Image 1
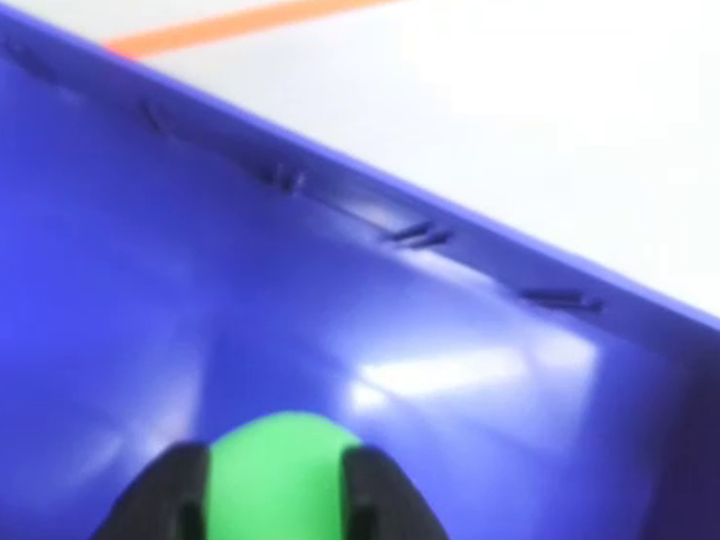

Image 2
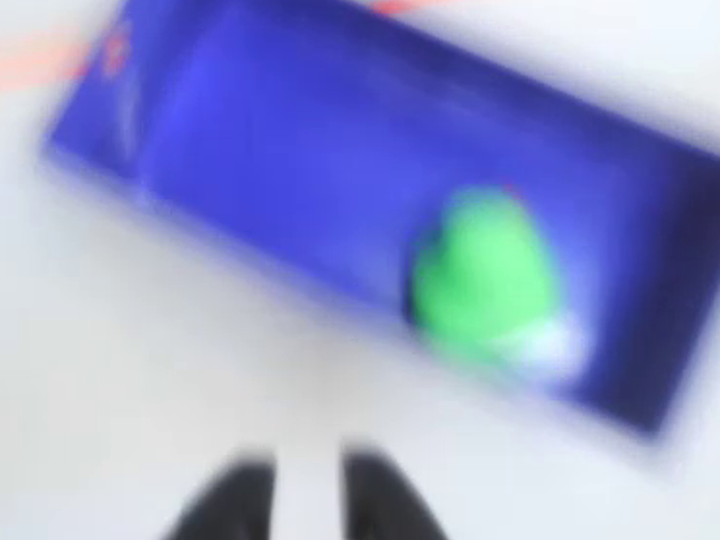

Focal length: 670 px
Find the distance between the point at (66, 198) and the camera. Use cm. 30.3 centimeters
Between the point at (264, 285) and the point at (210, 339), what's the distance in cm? 3.4 centimeters
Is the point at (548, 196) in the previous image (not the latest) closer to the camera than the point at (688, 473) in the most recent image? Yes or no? yes
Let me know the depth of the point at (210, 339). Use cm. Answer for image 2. 28.7 centimeters
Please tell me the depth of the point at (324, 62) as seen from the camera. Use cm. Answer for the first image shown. 22.5 centimeters
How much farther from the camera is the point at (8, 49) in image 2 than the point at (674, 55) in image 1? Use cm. 7.1 centimeters
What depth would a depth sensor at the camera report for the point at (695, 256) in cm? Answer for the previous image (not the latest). 22.8 centimeters
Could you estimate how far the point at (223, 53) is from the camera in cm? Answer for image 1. 21.8 centimeters
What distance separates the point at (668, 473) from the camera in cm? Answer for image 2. 28.3 centimeters
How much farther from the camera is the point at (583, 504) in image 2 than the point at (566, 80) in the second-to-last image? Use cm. 3.8 centimeters
